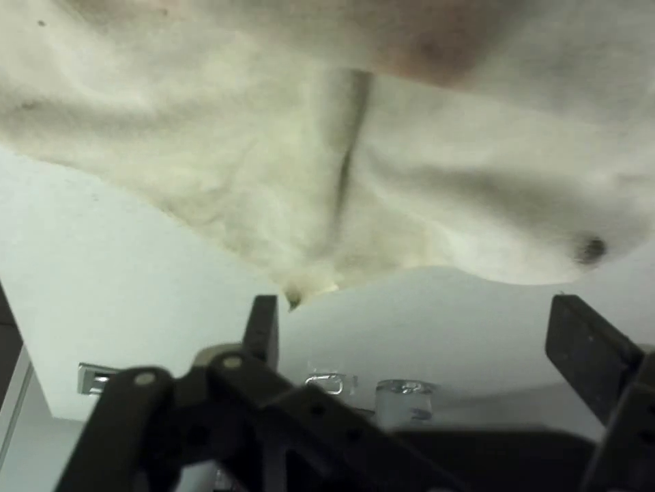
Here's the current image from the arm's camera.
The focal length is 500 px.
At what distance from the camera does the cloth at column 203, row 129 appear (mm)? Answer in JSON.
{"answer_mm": 214}
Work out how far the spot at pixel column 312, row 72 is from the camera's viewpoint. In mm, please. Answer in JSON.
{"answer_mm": 176}
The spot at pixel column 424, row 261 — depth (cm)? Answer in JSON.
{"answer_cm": 29.3}
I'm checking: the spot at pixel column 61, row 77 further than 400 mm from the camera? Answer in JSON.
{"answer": false}
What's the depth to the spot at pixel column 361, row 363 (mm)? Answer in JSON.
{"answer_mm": 601}
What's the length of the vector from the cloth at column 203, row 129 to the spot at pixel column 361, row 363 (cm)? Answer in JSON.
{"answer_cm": 44.0}
